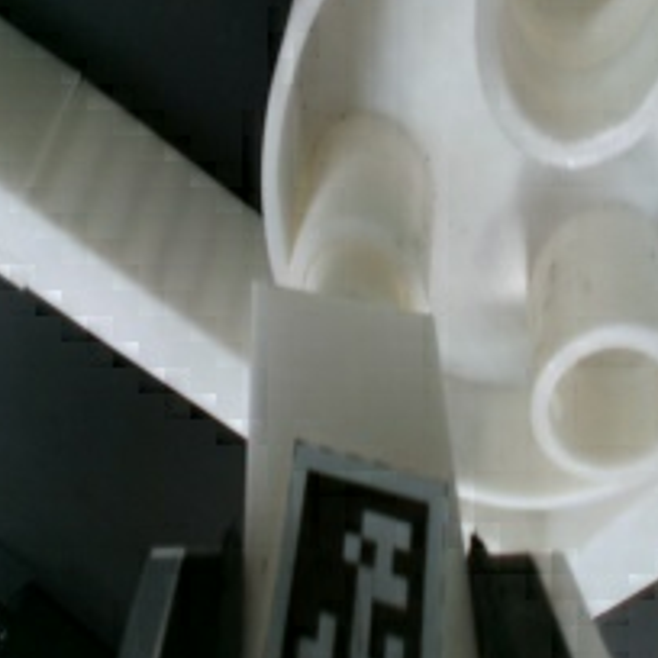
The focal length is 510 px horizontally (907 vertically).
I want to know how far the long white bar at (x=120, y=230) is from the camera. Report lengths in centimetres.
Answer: ~13.1 centimetres
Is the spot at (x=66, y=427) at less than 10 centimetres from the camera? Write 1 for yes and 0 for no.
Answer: 0
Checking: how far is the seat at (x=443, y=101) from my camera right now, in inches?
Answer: ~4.4 inches
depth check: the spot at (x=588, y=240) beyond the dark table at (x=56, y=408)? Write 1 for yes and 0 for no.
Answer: 0
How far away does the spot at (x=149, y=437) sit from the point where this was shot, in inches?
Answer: ~8.8 inches
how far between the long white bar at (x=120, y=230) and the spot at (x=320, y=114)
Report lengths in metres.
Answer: ~0.056 metres
